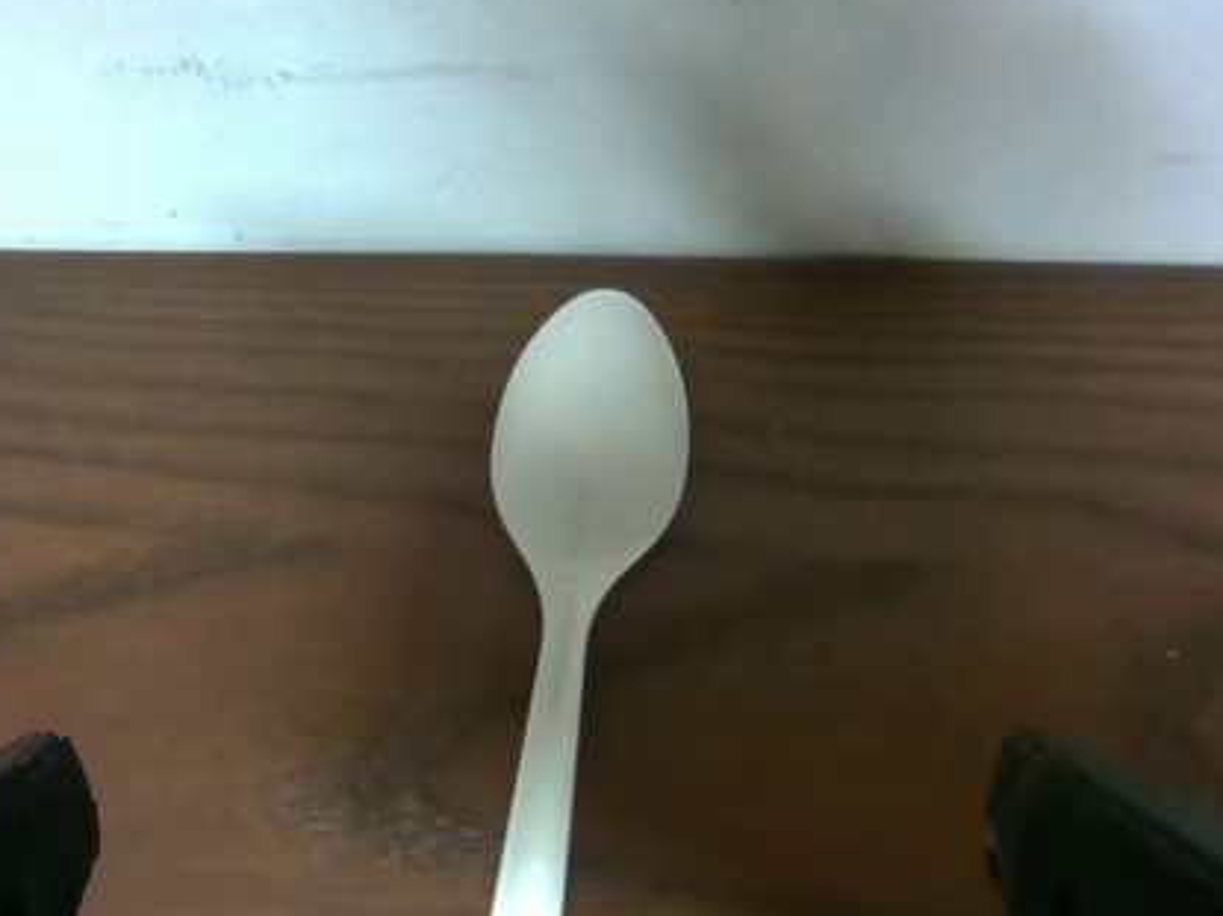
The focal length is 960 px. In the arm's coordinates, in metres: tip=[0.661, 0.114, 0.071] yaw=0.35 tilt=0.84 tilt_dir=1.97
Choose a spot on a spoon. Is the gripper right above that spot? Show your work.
Spoon: pixel (593, 410)
Spot straight below the gripper: (544, 838)
Error right in the image: about 0.010 m
Error up in the image: about 0.079 m
Image right, in the arm's axes = (cos(yaw), sin(yaw)) = (cos(0.35), sin(0.35)) = (0.939, 0.343)
Image up, in the arm's axes = (-sin(yaw), cos(yaw)) = (-0.343, 0.939)
Move = error right * image right + error up * image up = 0.010 * (0.939, 0.343) + 0.079 * (-0.343, 0.939) = (-0.018, 0.078) m
Target = tip + move = (0.661, 0.114) + (-0.018, 0.078) = (0.643, 0.192) m
Length of the move = sqrt((-0.018)^2 + 0.078^2) = 0.080 m
Lined up (within 0.02 m)? 0.080 >= 0.02, so no
